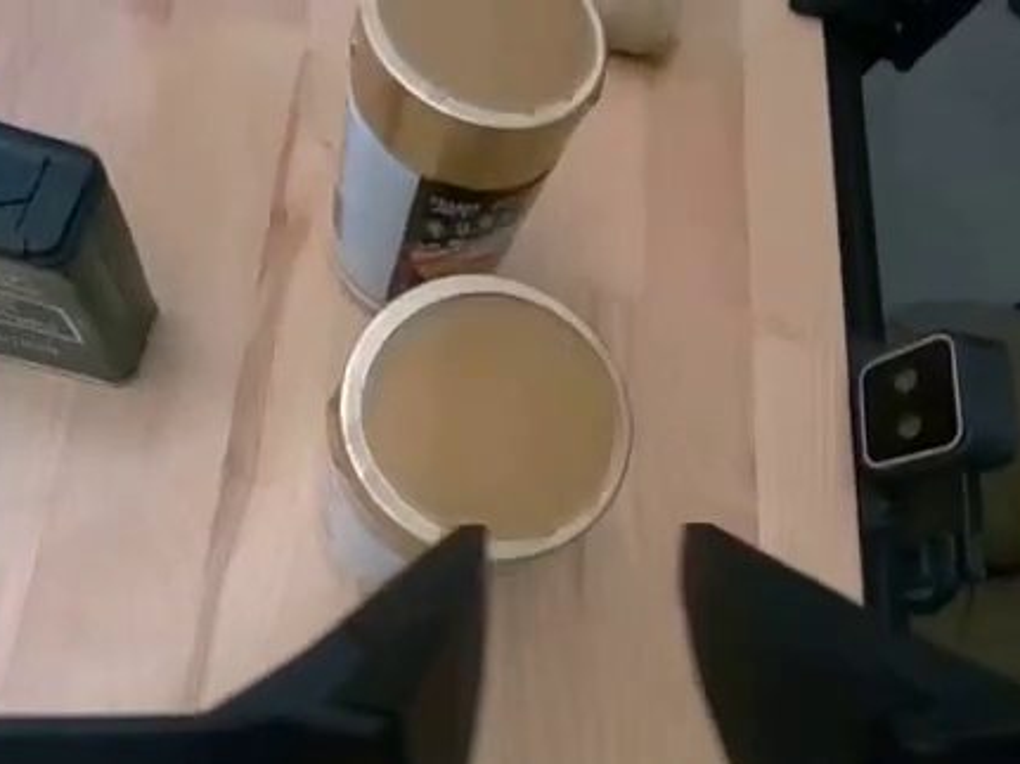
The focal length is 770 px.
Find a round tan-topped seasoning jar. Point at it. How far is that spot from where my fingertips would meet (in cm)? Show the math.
Where the fingertips would meet: at (574, 567), depth ≈ 11.0 cm
Round tan-topped seasoning jar: at (479, 410), depth ≈ 15.0 cm
Ahead = object depth - fingertip depth = 15.0 - 11.0 = 4.0 cm
Right of the fingertips ≈ -1.5 cm
Down from the fingertips ≈ -2.3 cm
Distance = √(ahead² + right² + down²) = √(4.0² + (-1.5)² + (-2.3)²) = 4.9 cm
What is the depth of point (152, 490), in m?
0.234
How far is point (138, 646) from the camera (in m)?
0.221
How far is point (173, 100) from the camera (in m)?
0.271
